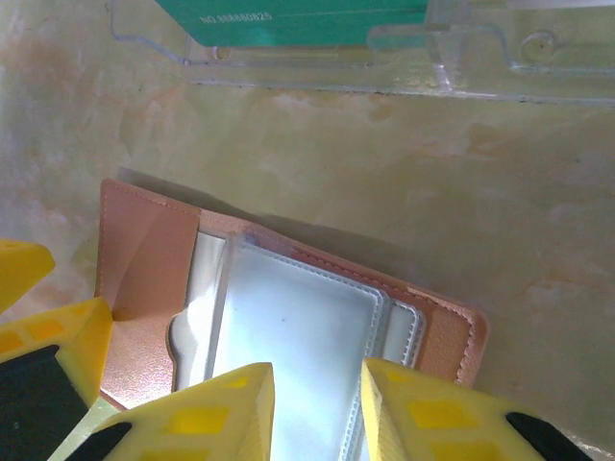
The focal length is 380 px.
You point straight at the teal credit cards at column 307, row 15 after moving 0.1 inches left and 3.3 inches up.
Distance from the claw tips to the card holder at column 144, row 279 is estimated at 3.8 inches.
